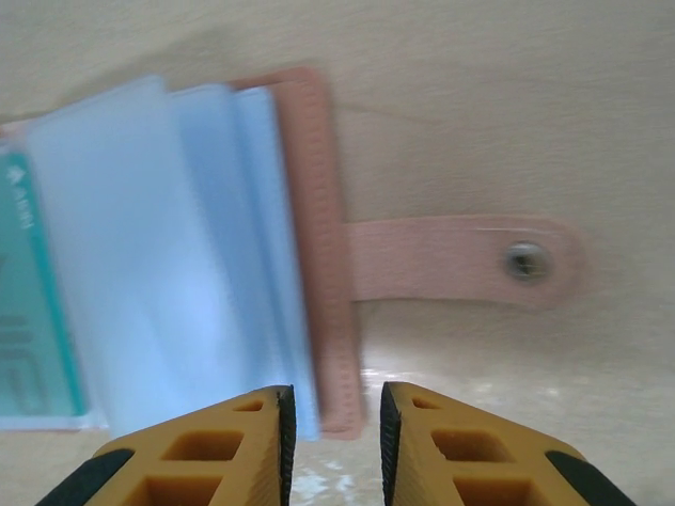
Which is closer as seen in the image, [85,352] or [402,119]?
[402,119]

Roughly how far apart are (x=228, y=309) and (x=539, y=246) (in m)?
0.084

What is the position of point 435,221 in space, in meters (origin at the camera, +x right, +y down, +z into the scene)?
(0.026, -0.008, 0.111)

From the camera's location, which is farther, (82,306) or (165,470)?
(82,306)

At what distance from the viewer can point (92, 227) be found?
122 millimetres

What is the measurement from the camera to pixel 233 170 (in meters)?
0.107

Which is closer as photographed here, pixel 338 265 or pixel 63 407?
pixel 338 265

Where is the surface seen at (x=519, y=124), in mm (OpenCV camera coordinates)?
(44, -31, 102)

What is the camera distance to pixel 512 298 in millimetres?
110

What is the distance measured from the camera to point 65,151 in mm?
117

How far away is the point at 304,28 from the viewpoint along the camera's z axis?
0.108 meters

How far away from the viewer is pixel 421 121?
0.106 m

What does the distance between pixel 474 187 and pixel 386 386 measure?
5.4 centimetres

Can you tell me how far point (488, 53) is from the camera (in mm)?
100

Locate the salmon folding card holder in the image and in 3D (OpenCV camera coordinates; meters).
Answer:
(318, 211), at (-0.005, -0.011, 0.115)

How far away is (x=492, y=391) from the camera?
11.6 cm

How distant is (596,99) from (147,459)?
116mm

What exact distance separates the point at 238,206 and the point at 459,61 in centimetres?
6.6
